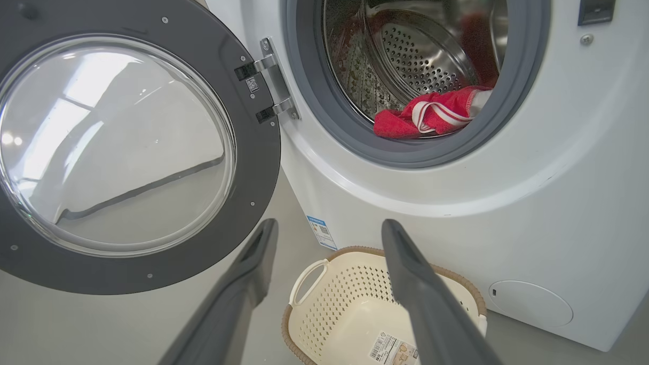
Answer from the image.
Q1. Quick one: depth of the door hinge at (279,81) in meters?
A1. 0.432 m

Q2. If I'm looking through this camera, how far away is the spot at pixel (298,313) in meters?
A2. 0.442 m

Q3. In this picture, how far from the camera is the spot at pixel (186,24) in meters?
A3. 0.336 m

Q4. How far does the camera sit from the spot at pixel (503,236) in meters?
A4. 0.330 m

Q5. How far apart, point to point, are the door hinge at (279,81) and the spot at pixel (503,236) in meters?
A5. 0.395 m

Q6. Work out whether the spot at pixel (320,48) or the spot at pixel (104,231) is the more distant one.
A6. the spot at pixel (320,48)

Q7. Estimate the distance between the camera and the spot at pixel (593,153). (in meters)
A7. 0.220 m

